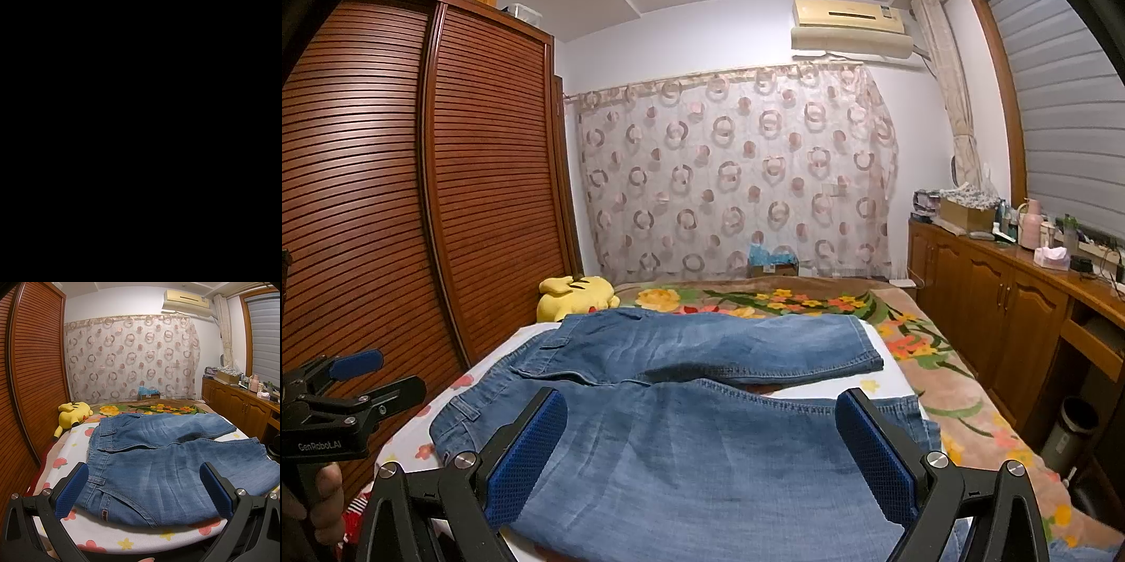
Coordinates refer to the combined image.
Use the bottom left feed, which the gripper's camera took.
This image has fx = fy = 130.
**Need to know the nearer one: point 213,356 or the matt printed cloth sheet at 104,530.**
matt printed cloth sheet at 104,530

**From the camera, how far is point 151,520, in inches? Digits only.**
6.3

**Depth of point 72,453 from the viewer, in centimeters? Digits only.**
34.9

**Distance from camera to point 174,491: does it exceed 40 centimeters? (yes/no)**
No

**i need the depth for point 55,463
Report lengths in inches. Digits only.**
12.1

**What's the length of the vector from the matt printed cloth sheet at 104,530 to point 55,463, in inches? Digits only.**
9.4

